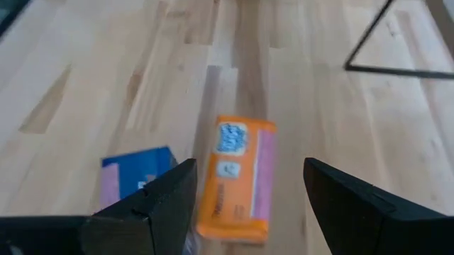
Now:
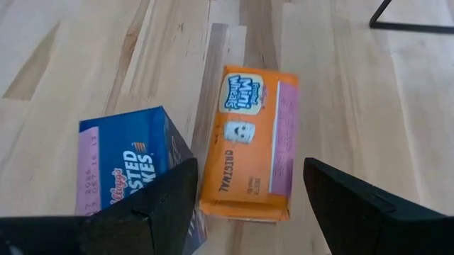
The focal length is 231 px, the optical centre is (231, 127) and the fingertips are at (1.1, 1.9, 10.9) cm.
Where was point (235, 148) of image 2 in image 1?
[224, 183]
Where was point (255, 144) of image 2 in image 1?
[240, 179]
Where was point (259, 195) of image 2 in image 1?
[243, 220]
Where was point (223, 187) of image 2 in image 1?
[215, 214]
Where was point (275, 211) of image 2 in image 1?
[256, 232]
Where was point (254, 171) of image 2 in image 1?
[239, 201]
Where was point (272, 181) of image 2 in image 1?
[253, 208]
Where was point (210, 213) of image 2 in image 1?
[204, 234]
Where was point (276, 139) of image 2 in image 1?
[256, 175]
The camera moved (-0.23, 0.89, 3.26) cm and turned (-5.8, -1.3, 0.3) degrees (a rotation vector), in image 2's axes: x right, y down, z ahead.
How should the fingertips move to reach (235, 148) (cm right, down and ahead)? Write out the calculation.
Same point in image 1: (224, 183)
Lens distortion: small
With the camera's turn undone = (224, 183) rotated by (5.8, 1.3, -0.3) degrees = (230, 159)
Parallax in y = 159 − 148 = 11 px
Pixels from centre = 159 − 127 = 32 px
Depth = (focal length × move down − pixels from centre × move ahead) ÷ parallax = (231 × 0.89 − 32 × 3.26) ÷ 11 = (205.59 − 104.32) ÷ 11 = 101.27 ÷ 11 = 9.2 cm
Right of the camera = (x − centre x) × depth ÷ focal length = (235 − 231) × 9.2 ÷ 231 = 0.2 cm
Down from the camera = (y − centre y) × depth ÷ focal length = (148 − 127) × 9.2 ÷ 231 = 0.8 cm
From the fingertips = (right, down, depth) − fingertips = (0.2, 0.8, 9.2) − (1.1, 1.9, 10.9) = (-0.9, -1.1, -1.7) cm
Is that point where the fingertips would close? maybe
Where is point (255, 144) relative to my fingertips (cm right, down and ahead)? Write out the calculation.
Same point in image 1: (240, 179)
Lens distortion: small
With the camera's turn undone = (240, 179) rotated by (5.8, 1.3, -0.3) degrees = (245, 155)
Parallax in y = 155 − 144 = 11 px
Pixels from centre = 155 − 127 = 28 px
Depth = (focal length × move down − pixels from centre × move ahead) ÷ parallax = (231 × 0.89 − 28 × 3.26) ÷ 11 = (205.59 − 91.28) ÷ 11 = 114.31 ÷ 11 = 10.4 cm
Right of the camera = (x − centre x) × depth ÷ focal length = (255 − 231) × 10.4 ÷ 231 = 1.1 cm
Down from the camera = (y − centre y) × depth ÷ focal length = (144 − 127) × 10.4 ÷ 231 = 0.8 cm
From the fingertips = (right, down, depth) − fingertips = (1.1, 0.8, 10.4) − (1.1, 1.9, 10.9) = (0.0, -1.1, -0.5) cm
Is that point where the fingertips would close? maybe
